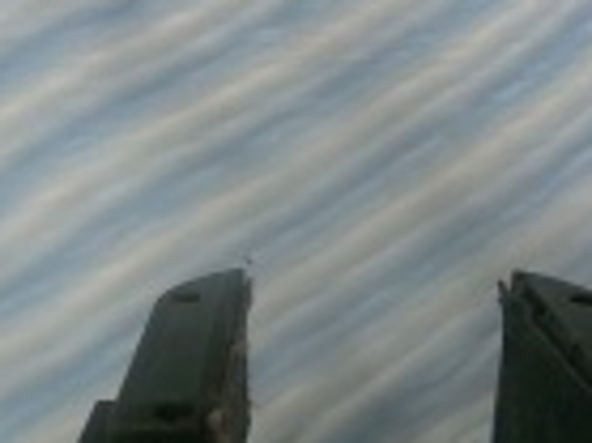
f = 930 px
How far away does point (172, 338) sit from the point where this was shot? [millimetres] Format: JSON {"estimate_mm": 90}
How far away does point (31, 419) sit from the point where this was shot? [millimetres] Format: JSON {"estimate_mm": 156}
How far away does point (185, 2) sit from the point where this was shot? [millimetres] Format: JSON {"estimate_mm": 191}
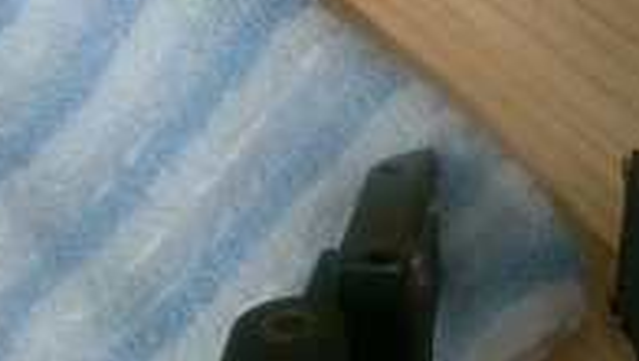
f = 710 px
How far away does point (535, 274) sit from the point where this was shot? [millimetres] Format: JSON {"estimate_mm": 92}
How far away does point (542, 234) sit from the point where this was shot? [millimetres] Format: JSON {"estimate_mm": 97}
How far away does point (594, 323) sit from the point where this was shot? [millimetres] Format: JSON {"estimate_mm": 106}
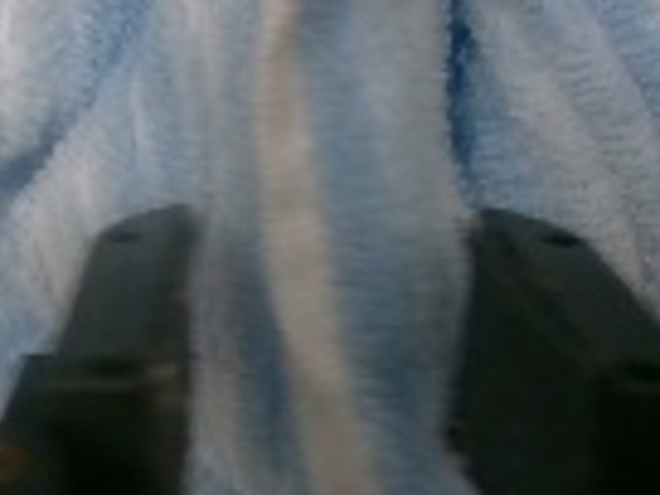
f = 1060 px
How far away does point (395, 220) sit from the point where this was shot? [millimetres] Format: JSON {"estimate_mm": 112}
How far away does point (99, 448) sit from the point where this was shot? [millimetres] Format: JSON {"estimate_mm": 76}
How far away does point (385, 376) sit from the point where this was shot? [millimetres] Format: JSON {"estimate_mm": 109}
